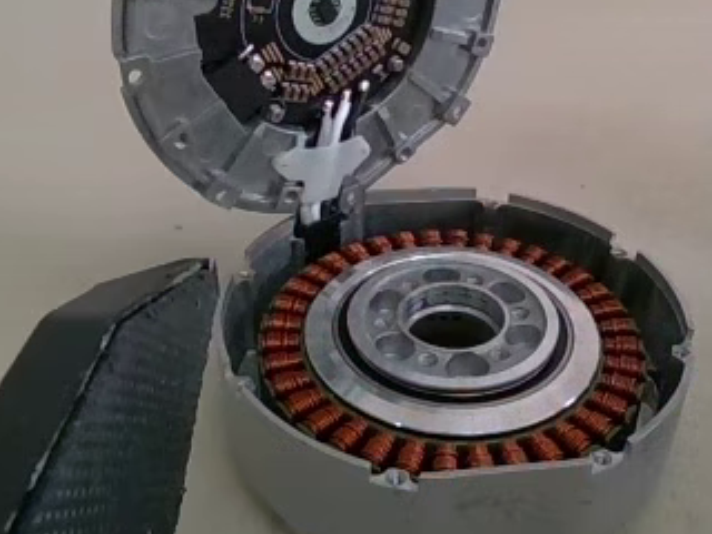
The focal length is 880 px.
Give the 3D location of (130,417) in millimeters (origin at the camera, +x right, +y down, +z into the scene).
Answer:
(-19, 13, 77)

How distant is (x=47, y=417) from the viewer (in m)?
0.067

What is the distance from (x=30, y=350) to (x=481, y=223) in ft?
0.406

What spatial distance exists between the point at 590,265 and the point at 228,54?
82 mm

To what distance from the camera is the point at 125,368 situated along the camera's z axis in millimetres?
76

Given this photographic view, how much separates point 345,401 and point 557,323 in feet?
0.131

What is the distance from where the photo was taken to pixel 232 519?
0.487 feet

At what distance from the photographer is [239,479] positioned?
155 mm

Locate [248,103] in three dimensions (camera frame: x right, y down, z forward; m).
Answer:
(-0.019, -0.029, 0.156)

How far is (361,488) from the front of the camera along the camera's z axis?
0.127 meters

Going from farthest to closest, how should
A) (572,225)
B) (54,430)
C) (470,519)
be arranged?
(572,225), (470,519), (54,430)

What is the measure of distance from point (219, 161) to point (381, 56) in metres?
0.038

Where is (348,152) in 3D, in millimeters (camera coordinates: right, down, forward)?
(-1, -22, 171)

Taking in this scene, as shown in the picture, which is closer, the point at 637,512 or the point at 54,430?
the point at 54,430

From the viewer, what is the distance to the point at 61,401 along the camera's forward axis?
0.223 ft

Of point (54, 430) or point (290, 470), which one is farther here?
point (290, 470)

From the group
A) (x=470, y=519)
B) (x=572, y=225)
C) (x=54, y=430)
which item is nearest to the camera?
(x=54, y=430)

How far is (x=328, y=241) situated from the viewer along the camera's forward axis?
17.8cm

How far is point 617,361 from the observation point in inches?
5.96

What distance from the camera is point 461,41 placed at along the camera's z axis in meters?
0.172

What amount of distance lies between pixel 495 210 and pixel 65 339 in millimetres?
122

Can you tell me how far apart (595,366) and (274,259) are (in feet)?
0.208
